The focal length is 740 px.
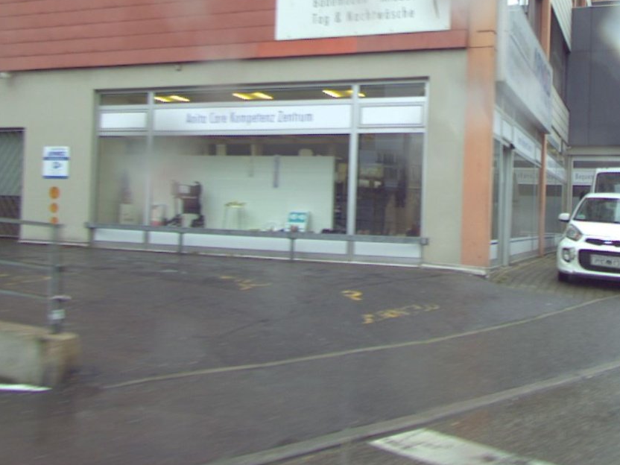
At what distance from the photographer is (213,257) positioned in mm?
12553

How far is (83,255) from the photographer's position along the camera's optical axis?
488 inches

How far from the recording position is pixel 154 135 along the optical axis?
1422 cm

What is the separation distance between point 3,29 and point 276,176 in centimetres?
634

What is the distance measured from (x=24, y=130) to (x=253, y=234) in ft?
18.2

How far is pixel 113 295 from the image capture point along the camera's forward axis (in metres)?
8.81

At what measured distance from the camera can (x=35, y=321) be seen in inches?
304

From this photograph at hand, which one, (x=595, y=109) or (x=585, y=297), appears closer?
(x=585, y=297)

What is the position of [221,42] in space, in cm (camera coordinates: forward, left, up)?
(1284, 152, 317)

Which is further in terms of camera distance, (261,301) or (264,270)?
(264,270)

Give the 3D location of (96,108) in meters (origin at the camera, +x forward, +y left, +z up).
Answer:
(14.15, 4.02, 2.26)

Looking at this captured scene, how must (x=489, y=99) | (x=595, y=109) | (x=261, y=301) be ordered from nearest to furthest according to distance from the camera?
(x=261, y=301) → (x=489, y=99) → (x=595, y=109)

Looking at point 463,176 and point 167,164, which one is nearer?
point 463,176

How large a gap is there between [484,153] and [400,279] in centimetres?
249

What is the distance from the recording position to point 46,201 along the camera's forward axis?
47.8 ft

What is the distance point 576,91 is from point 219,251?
16040 mm

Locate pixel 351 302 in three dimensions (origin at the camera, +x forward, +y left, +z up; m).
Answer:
(8.82, -0.50, -0.80)

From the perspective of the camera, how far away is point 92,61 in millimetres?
13975

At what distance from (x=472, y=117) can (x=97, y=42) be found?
7.25 metres

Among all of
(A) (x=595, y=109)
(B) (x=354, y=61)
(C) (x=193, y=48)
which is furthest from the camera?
(A) (x=595, y=109)

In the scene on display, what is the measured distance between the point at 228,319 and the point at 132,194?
7614mm

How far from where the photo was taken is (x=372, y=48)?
11.7 metres

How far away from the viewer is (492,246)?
37.1 ft
